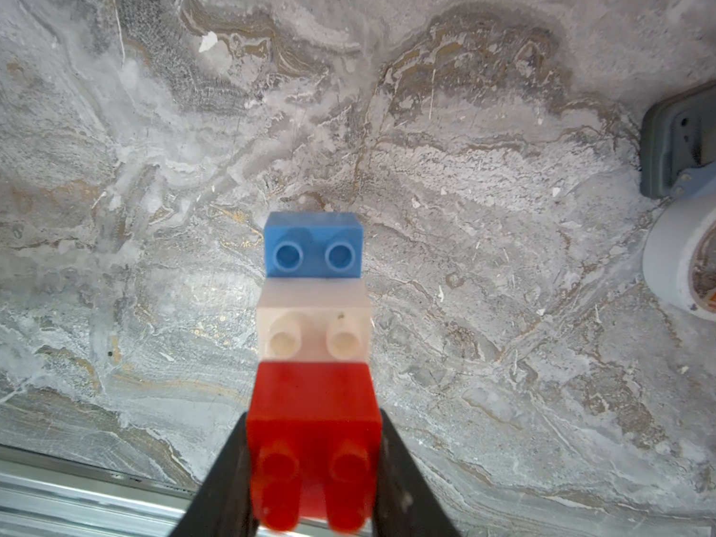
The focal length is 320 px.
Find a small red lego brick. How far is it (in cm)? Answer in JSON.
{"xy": [312, 414], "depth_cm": 7.4}
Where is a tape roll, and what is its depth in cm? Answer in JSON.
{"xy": [687, 222], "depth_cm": 20.9}
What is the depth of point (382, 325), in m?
0.24
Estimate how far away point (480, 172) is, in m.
0.21
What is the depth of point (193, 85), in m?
0.19
